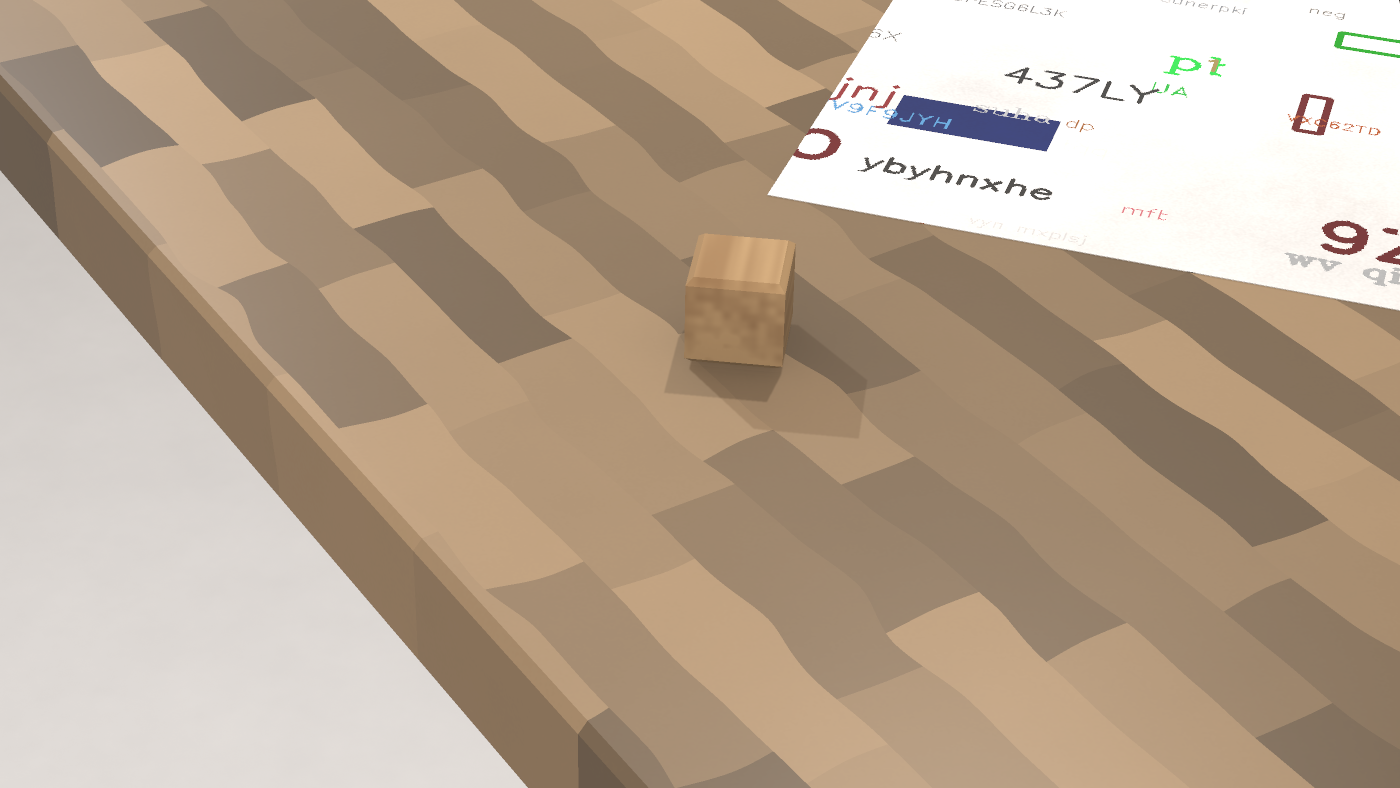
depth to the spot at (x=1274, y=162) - 61.1 cm
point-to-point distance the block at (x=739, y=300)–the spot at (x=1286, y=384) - 11.2 cm
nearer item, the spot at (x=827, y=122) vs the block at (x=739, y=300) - the block at (x=739, y=300)
